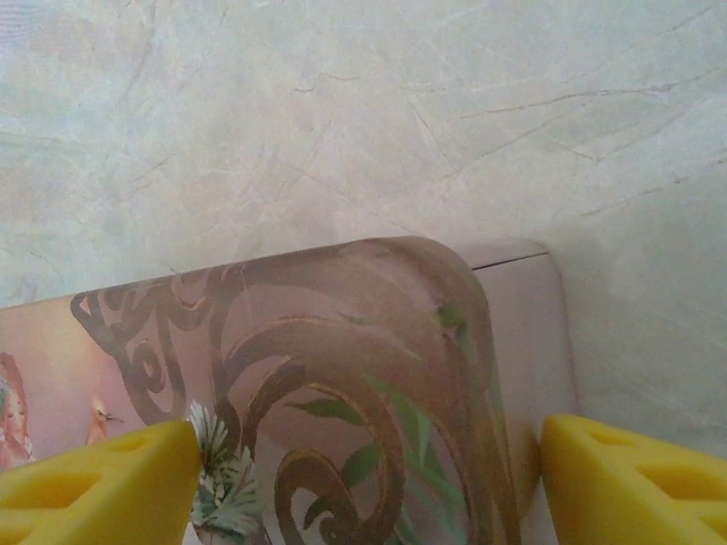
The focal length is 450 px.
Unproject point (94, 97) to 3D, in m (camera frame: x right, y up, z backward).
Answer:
(-0.162, 0.109, -0.272)

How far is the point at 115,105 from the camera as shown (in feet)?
0.851

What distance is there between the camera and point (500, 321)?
8.8cm

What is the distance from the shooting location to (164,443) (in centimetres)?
8.1

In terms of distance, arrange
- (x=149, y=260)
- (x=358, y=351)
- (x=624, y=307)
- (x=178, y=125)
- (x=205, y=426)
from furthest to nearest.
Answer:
(x=149, y=260), (x=178, y=125), (x=624, y=307), (x=205, y=426), (x=358, y=351)

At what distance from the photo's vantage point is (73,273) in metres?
0.312

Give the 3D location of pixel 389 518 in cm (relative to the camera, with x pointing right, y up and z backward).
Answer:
(0.5, -4.1, -7.4)

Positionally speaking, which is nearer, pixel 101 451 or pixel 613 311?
pixel 101 451

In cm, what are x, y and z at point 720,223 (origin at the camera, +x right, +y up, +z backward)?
(8.9, 1.3, -10.9)

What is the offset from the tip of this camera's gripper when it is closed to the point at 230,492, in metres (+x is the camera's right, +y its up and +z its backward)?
(-0.029, -0.012, -0.002)

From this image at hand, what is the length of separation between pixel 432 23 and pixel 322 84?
48 millimetres

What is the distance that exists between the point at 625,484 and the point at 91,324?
129 millimetres

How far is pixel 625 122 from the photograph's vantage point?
11.8 cm

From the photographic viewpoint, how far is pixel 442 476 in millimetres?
70

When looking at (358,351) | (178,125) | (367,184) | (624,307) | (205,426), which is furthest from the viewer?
(178,125)

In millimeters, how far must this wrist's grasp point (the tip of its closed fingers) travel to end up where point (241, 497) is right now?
29

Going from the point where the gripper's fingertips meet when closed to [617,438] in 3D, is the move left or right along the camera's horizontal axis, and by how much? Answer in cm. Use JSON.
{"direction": "right", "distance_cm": 4.4}

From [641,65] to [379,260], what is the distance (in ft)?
0.314

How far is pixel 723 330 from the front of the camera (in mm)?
111

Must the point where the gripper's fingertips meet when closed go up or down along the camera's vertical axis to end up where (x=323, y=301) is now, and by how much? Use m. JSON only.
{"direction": "up", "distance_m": 0.030}

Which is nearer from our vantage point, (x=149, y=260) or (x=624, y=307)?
(x=624, y=307)

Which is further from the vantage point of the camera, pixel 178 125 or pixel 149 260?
pixel 149 260

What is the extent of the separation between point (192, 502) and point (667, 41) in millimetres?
157

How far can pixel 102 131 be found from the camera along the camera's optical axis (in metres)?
0.270

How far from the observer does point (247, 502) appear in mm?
93

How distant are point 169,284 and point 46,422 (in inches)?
3.41

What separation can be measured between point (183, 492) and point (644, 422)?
0.391 ft
